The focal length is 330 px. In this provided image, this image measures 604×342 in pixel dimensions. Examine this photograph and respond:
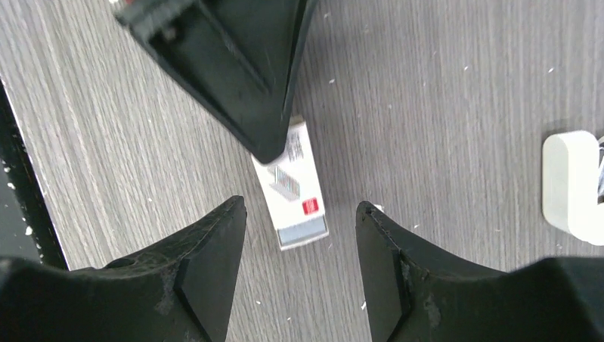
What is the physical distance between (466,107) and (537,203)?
83 millimetres

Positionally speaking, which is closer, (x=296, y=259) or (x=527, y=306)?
(x=527, y=306)

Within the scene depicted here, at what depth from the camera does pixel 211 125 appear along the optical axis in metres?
0.18

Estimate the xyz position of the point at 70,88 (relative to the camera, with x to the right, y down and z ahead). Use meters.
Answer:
(-0.124, -0.044, 0.174)

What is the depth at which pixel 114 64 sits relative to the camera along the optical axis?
0.17m

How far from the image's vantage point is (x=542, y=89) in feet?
0.63

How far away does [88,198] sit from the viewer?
18.8cm

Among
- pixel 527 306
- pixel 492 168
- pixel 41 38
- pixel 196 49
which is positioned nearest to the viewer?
pixel 527 306

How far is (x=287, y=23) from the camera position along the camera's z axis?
0.413ft

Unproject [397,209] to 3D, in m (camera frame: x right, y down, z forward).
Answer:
(0.059, 0.024, 0.203)

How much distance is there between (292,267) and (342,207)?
1.95 inches

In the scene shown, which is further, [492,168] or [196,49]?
[492,168]

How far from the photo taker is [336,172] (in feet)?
0.64

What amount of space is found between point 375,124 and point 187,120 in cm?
10.7

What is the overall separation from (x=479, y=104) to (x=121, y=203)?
0.22m

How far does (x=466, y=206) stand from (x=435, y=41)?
0.10m

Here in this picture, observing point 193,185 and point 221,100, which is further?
point 193,185

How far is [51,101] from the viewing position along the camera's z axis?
0.575ft

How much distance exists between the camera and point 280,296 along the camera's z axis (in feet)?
0.69

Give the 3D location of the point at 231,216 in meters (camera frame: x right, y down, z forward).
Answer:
(-0.026, 0.016, 0.120)

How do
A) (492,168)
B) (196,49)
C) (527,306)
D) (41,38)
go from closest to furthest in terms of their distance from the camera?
(527,306) < (196,49) < (41,38) < (492,168)

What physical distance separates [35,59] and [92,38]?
32 mm

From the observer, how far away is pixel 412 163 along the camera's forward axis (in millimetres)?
197
